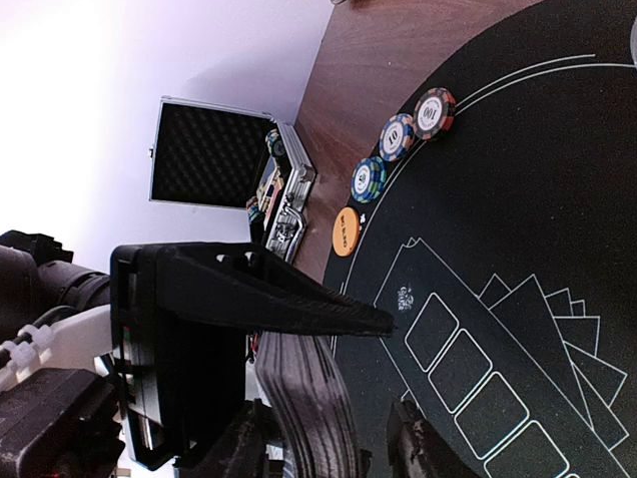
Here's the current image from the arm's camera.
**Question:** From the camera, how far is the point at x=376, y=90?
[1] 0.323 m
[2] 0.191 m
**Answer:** [1] 0.323 m

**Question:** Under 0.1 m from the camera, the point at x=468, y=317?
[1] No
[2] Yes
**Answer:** [1] No

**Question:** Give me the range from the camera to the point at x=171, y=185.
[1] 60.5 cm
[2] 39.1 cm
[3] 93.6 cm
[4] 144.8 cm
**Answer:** [1] 60.5 cm

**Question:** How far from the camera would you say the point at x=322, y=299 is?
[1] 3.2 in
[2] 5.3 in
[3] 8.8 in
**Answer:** [2] 5.3 in

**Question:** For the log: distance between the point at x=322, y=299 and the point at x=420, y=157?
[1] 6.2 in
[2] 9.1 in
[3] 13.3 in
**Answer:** [1] 6.2 in

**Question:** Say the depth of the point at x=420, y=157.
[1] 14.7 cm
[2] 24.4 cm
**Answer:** [2] 24.4 cm

